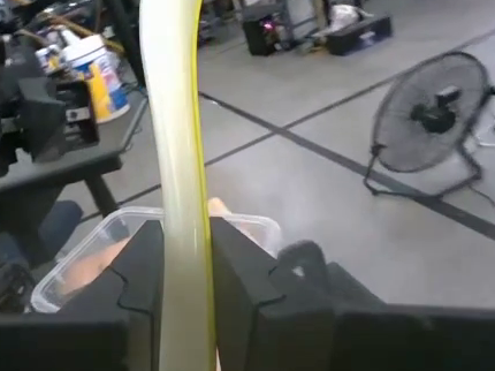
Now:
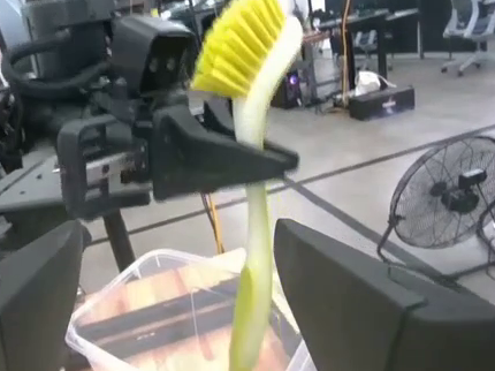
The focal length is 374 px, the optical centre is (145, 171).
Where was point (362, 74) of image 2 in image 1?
[336, 8]
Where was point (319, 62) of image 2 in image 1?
[294, 2]
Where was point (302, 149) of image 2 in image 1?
[285, 93]
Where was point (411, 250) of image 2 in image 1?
[396, 177]
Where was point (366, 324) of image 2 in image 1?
on the gripper
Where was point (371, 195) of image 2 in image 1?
[355, 129]
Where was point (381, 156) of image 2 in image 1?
[363, 88]
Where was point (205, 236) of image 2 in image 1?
hidden
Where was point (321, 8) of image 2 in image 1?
out of view
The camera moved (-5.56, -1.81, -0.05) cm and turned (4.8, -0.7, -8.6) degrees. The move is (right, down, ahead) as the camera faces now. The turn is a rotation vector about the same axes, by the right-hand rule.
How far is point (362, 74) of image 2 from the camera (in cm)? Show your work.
In image 1: (336, 8)
Lens distortion: small
Without the rotation = (336, 8) rotated by (-4.8, 0.7, 8.6) degrees = (356, 73)
Shift in x = 356 − 362 = -6 px, too small to triangulate
Depth by eye ≈ 381.1 cm
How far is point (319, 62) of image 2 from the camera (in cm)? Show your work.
In image 1: (294, 2)
Lens distortion: small
Without the rotation = (294, 2) rotated by (-4.8, 0.7, 8.6) degrees = (315, 61)
Shift in x = 315 − 319 = -4 px, too small to triangulate
Depth by eye ≈ 470.5 cm
